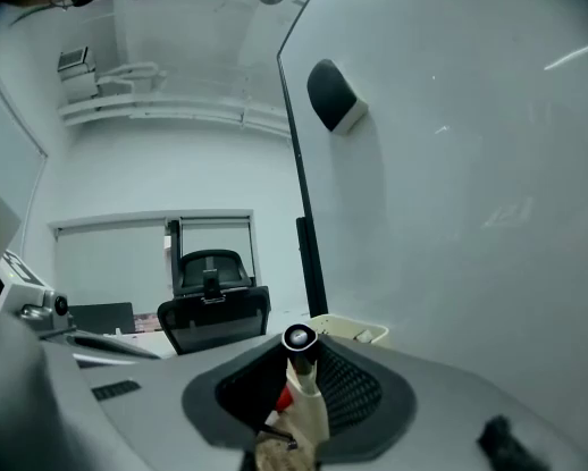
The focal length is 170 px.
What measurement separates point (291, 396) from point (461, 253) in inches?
7.80

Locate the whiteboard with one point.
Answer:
[480,190]

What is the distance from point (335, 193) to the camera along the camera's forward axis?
0.23m

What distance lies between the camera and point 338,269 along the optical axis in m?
0.22

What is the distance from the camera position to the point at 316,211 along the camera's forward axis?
10.65 inches

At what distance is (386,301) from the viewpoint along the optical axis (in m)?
0.15

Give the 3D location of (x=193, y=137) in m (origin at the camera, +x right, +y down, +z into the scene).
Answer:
(-1.139, -1.124, 1.689)

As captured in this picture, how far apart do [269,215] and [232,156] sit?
82.1 centimetres

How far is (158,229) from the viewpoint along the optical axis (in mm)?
1473

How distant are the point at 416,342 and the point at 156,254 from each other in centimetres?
195.2

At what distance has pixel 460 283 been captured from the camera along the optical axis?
92 millimetres

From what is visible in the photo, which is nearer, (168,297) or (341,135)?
(341,135)

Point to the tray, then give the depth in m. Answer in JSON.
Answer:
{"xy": [350, 328], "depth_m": 0.191}

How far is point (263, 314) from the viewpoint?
811 millimetres

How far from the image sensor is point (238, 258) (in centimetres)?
80.7

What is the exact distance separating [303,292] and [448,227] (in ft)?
6.05

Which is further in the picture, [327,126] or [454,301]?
[327,126]

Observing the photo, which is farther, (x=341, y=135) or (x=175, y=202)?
(x=175, y=202)

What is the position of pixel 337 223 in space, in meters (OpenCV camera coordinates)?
(0.058, -0.017, 0.224)
